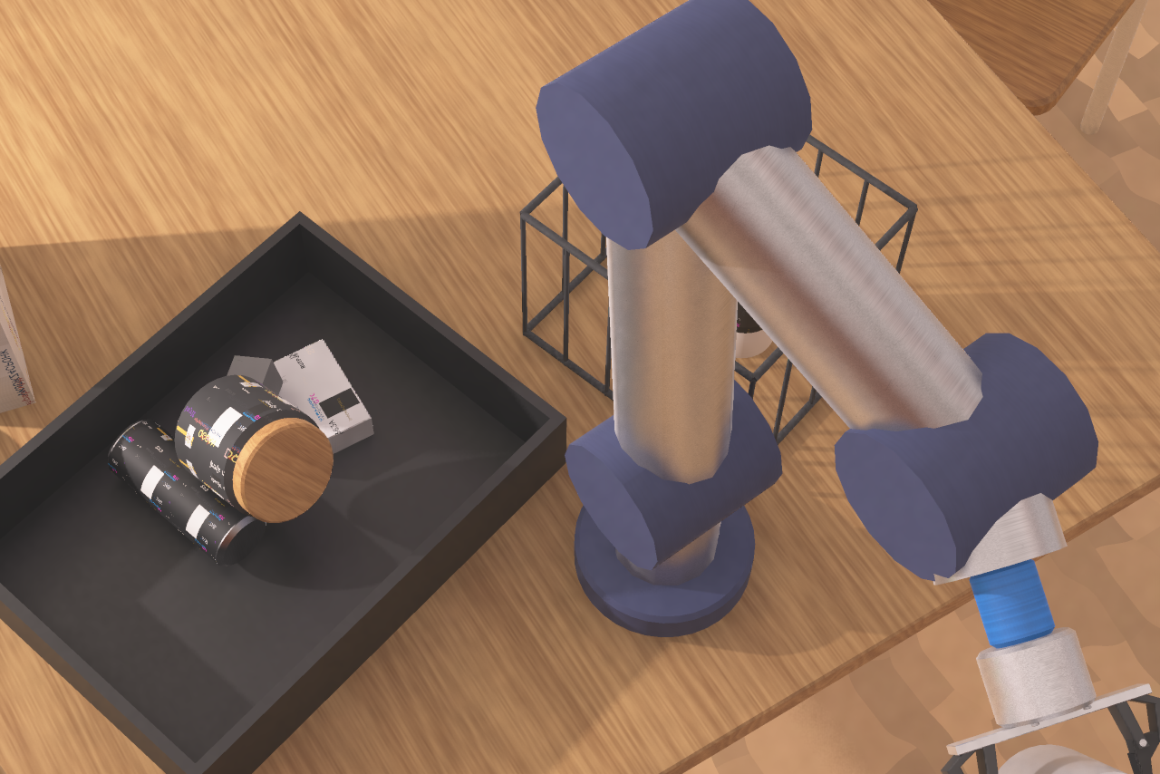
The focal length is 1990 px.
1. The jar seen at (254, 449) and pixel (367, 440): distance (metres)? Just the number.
0.19
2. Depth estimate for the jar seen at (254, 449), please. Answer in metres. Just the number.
1.46
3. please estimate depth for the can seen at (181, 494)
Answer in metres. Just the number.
1.56
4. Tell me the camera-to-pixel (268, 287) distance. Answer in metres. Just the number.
1.69
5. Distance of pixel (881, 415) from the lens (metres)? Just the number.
1.17
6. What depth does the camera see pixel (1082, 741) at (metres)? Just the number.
2.49
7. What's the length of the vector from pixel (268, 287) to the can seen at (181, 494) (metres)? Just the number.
0.22
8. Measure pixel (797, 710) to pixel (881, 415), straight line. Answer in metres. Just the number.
1.39
